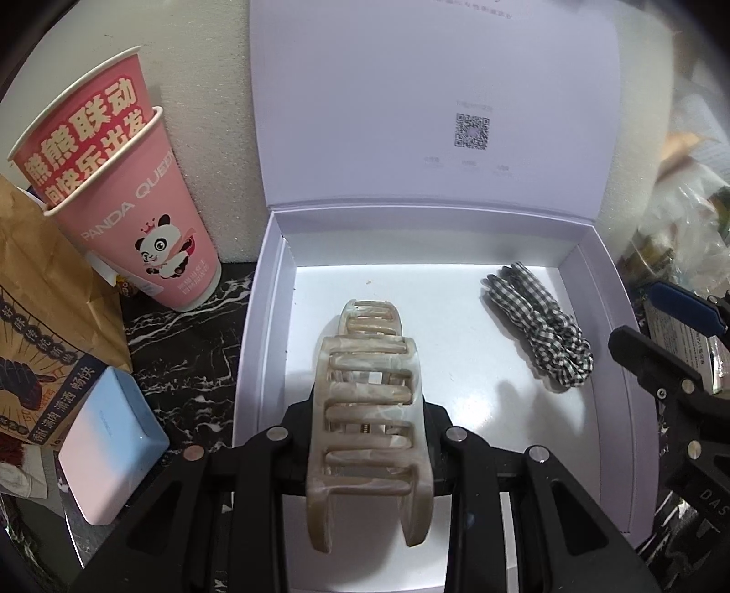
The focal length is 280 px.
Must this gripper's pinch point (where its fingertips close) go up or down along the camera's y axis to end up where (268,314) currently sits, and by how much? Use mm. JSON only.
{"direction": "up", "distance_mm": 31}

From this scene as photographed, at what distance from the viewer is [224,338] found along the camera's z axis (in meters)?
0.196

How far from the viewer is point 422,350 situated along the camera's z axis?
0.601 feet

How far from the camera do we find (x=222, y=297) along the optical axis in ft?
0.709

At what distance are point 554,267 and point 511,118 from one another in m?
0.155

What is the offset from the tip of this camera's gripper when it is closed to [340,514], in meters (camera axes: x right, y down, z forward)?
(-0.014, 0.087, 0.002)

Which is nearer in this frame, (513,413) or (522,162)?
(522,162)

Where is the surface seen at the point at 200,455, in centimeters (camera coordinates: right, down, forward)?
(-4.7, 4.3, 6.3)

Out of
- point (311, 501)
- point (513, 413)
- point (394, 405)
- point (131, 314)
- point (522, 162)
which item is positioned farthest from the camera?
point (131, 314)

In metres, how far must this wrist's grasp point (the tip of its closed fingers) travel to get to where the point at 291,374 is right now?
0.065

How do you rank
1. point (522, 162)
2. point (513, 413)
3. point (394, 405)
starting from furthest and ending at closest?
point (513, 413) → point (522, 162) → point (394, 405)

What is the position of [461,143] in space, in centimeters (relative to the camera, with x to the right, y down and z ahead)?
(5.1, -8.6, 12.2)

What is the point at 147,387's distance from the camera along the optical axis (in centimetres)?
16.6

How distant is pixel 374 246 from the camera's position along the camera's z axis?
192 mm

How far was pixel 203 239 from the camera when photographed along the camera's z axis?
0.591 feet

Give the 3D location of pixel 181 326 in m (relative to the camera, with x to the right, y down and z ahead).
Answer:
(-0.153, 0.015, 0.199)

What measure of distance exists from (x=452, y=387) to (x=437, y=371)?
0.048ft

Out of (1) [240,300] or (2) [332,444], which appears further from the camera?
(1) [240,300]

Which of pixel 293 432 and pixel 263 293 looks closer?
pixel 293 432

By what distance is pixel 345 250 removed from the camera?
0.643 feet

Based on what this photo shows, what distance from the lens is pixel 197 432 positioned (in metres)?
0.153

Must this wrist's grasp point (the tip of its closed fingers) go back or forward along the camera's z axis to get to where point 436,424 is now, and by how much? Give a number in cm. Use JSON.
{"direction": "back", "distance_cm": 4.6}

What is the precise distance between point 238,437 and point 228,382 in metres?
0.082

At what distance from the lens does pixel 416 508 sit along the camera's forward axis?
0.056 metres

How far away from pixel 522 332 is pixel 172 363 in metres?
0.272

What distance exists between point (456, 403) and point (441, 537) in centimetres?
9.0

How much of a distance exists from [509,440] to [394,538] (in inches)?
3.85
